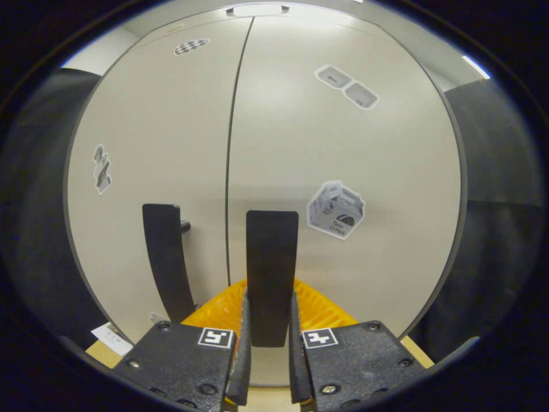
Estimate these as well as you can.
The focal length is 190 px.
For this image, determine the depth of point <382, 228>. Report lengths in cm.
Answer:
14.0 cm
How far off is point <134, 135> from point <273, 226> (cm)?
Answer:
16.5 cm
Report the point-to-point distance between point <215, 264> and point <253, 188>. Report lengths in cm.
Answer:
7.9 cm
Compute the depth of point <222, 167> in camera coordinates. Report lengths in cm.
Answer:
13.6 cm
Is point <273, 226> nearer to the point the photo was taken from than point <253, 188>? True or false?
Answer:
true
